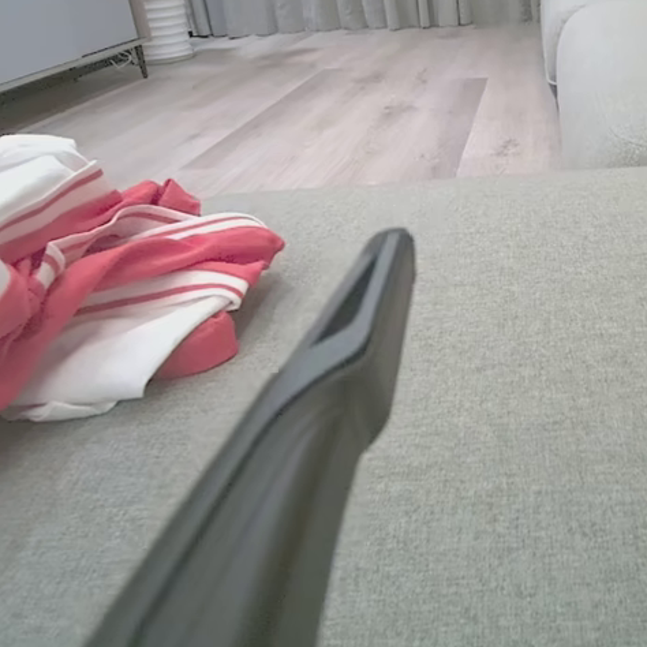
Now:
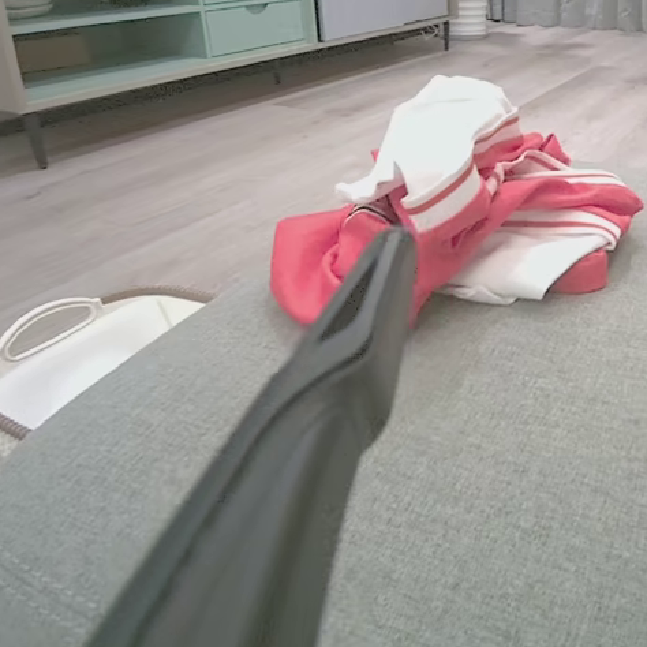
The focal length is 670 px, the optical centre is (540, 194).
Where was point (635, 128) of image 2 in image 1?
[369, 130]
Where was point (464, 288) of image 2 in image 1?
[38, 408]
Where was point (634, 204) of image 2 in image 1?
[270, 244]
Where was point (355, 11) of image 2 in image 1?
[11, 51]
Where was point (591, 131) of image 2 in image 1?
[324, 141]
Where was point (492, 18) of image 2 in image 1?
[197, 34]
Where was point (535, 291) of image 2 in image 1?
[133, 387]
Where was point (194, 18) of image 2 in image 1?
out of view
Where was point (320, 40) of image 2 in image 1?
out of view
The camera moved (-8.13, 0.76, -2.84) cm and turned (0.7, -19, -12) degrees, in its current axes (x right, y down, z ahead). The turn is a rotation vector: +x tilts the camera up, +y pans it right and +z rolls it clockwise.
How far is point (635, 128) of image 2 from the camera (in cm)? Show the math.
In image 1: (369, 130)
Lens distortion: small
With the camera's turn undone = (369, 130) rotated by (-0.7, 19, 12) degrees = (609, 129)
Disparity in x = 609 - 635 = -26 px
Pixels from centre = 609 - 540 = 69 px
Depth = (focal length * move right - pixels from centre * move ahead) / disparity = (670 * (-8.13) - 69 * (-2.84)) / (-26) = (-5447.1 - (-195.96)) / (-26) = -5251.14 / (-26) = 202.0 cm
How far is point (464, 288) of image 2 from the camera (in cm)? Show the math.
In image 1: (38, 408)
Lens distortion: too large to triangulate
Depth by eye: about 34.6 cm
